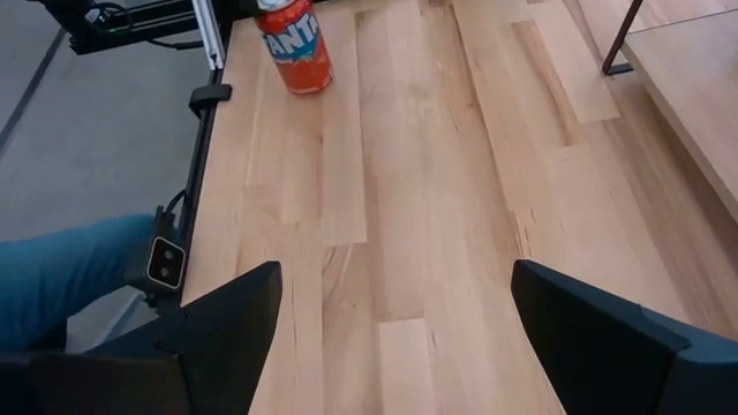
### gripper to the can at x=288, y=21: go left or go right? Reply in plain English.
Left, as far as I can tell.

### Suppose you drive the end effector forward by 10 cm. Would you still come up short of the can at x=288, y=21? True or false?
true

